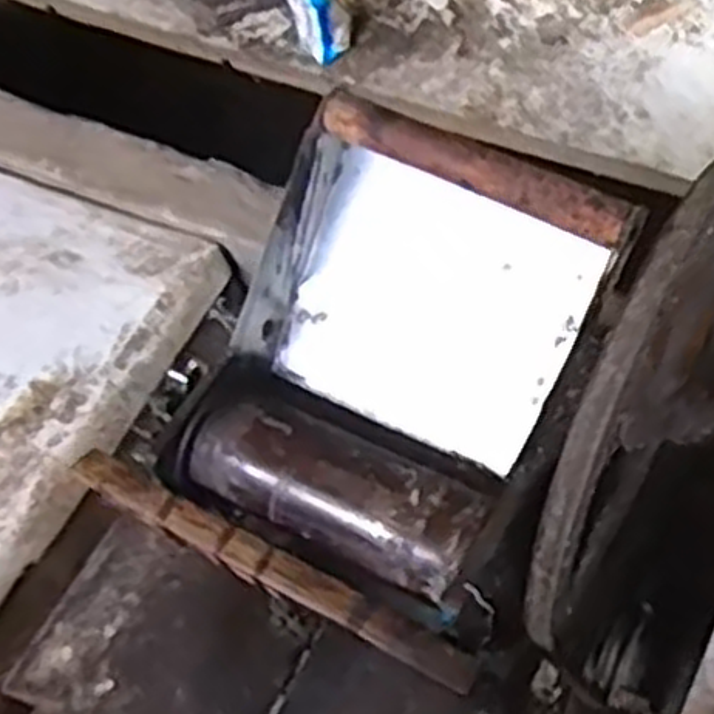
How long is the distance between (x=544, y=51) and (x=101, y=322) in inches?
18.24

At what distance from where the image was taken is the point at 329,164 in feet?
1.810

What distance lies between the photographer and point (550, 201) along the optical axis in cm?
47.1

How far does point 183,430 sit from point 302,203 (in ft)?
0.417

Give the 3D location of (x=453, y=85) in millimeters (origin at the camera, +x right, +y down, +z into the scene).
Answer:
(91, -248, 948)

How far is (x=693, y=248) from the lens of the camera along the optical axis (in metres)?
0.402

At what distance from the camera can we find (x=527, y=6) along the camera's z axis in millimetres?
991

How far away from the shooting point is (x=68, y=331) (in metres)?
0.910

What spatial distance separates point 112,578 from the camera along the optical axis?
774 mm

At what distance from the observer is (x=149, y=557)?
77.9 cm

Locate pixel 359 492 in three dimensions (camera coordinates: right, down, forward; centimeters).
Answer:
(0.3, 6.4, 50.8)

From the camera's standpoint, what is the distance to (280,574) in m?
0.505

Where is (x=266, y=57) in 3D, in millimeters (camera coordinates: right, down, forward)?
(-82, -290, 1032)

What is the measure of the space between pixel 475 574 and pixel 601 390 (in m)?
0.117

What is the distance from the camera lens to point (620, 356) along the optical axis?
15.40 inches
